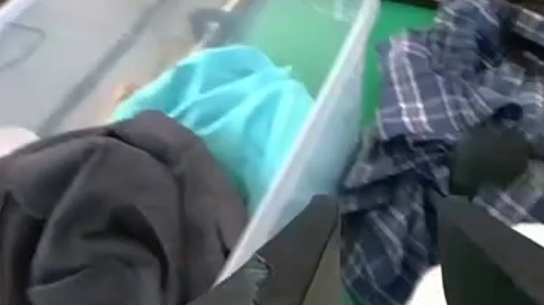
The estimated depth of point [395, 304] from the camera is 0.466 m.
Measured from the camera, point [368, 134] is 0.550 m away.
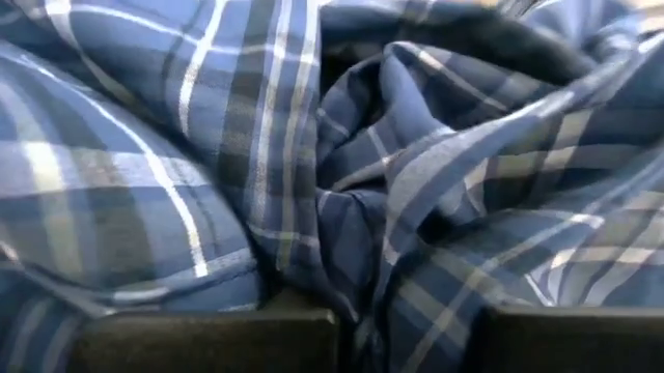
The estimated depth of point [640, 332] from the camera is 0.035 m.
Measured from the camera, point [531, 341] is 0.035 m away.
